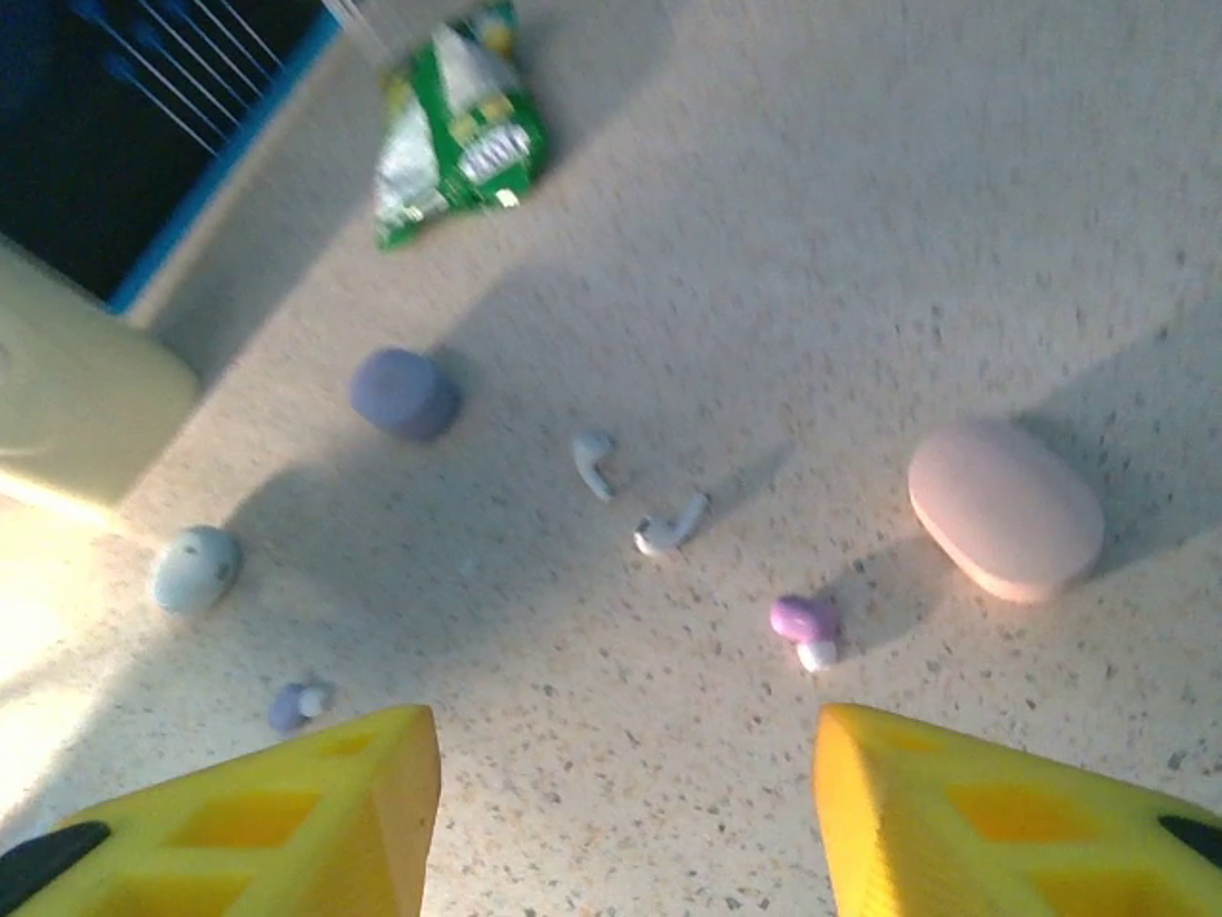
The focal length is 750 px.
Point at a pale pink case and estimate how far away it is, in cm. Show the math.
Position in the image: (999, 501)
Opposite edges: (933, 436), (1076, 579)
Apparent size = √((1076 − 933)² + (579 − 436)²) = 202 px
Real size ≈ 5.9 cm
Depth = focal length × real size / apparent size = 750 × 5.9 / 202 = 21.9 cm
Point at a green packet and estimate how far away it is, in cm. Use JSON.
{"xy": [464, 148], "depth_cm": 43.7}
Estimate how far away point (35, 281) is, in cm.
41.2
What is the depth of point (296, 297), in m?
0.495
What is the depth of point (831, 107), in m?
0.358
